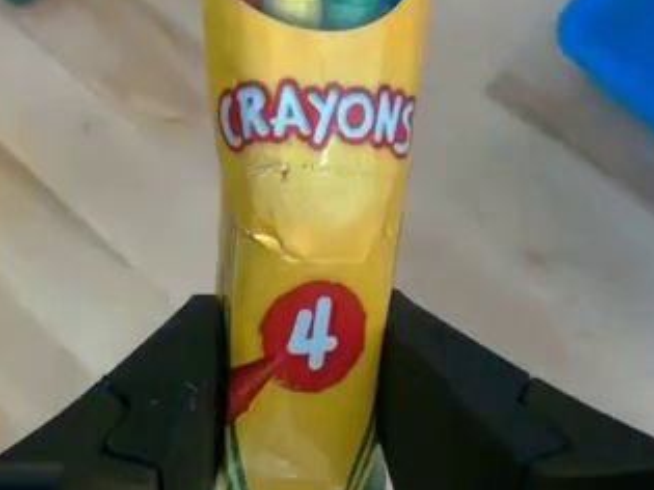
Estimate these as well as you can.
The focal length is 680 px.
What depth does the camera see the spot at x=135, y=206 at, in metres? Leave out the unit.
0.268
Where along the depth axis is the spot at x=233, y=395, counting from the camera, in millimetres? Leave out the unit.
96
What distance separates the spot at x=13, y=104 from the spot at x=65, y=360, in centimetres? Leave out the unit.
11.3
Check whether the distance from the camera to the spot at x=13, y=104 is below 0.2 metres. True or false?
False.
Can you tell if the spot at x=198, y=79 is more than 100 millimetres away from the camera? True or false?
True.
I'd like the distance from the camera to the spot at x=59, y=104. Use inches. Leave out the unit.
10.8
